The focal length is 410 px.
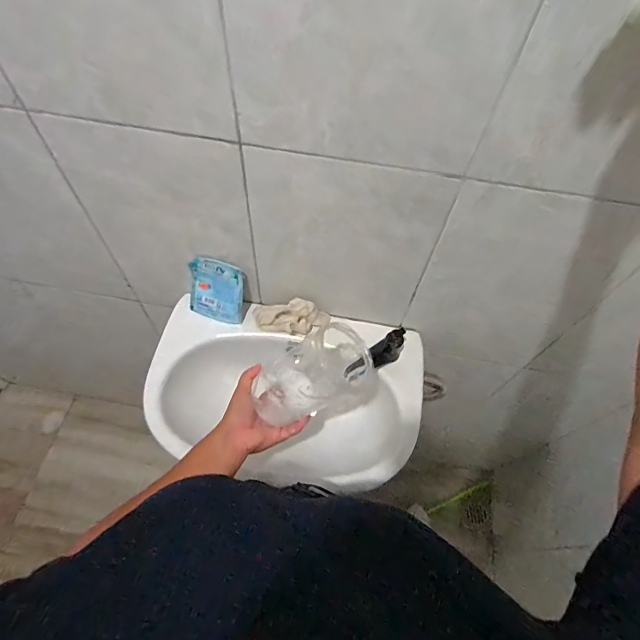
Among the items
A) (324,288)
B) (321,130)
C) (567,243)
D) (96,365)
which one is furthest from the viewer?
(96,365)

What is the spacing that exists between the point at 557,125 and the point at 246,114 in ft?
0.974

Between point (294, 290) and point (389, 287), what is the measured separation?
0.156m

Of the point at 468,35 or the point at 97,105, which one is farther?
the point at 97,105

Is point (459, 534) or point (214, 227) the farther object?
point (459, 534)

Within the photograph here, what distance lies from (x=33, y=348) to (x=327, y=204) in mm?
1238

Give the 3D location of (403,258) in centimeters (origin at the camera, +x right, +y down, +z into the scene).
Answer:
(11.5, -8.4, 57.0)

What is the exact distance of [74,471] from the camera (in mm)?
1435

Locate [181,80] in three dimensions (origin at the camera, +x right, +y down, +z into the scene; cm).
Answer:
(-13.6, -23.5, 40.8)

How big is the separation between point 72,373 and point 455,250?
1.360 meters

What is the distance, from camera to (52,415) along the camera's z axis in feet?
4.579

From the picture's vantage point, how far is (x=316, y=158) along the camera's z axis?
1.510 feet

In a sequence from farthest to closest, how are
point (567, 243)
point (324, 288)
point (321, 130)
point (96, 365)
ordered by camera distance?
point (96, 365), point (324, 288), point (567, 243), point (321, 130)

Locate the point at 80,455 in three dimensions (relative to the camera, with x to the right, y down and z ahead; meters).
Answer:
(-0.834, 0.474, 1.447)

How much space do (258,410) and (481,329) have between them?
39.5 cm

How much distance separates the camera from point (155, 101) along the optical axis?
0.433 meters

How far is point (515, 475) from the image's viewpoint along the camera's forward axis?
1.176 meters

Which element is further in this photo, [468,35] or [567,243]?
[567,243]

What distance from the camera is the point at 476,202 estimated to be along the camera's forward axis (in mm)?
467

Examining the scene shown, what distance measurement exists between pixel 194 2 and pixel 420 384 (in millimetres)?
563

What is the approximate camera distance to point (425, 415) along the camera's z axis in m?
1.257

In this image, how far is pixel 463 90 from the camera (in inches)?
14.57

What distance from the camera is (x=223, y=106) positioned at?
419mm
